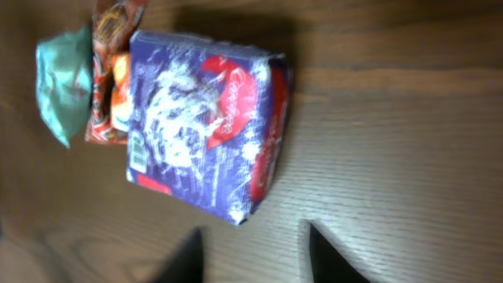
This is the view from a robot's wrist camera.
To get the teal packet at [64, 53] sliding toward the purple packet at [210, 85], which side of it do I hit, left or right, camera view?
(A) left
(B) right

(A)

Would the teal packet at [64, 53] be cut away before the middle if you cropped the photo bit by bit from its right side?
(A) no
(B) yes

(A)

